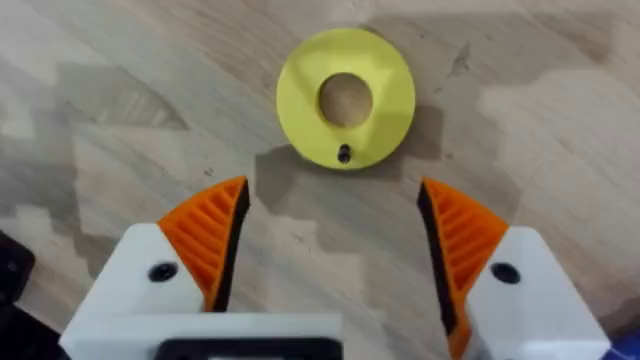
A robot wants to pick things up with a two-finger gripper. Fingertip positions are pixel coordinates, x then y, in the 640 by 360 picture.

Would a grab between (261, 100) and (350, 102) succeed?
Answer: Yes

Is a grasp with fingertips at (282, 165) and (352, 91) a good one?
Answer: Yes

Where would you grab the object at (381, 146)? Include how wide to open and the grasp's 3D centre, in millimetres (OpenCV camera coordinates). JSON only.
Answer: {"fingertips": [[332, 186], [350, 92]], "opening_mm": 67, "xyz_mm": [11, -23, 253]}

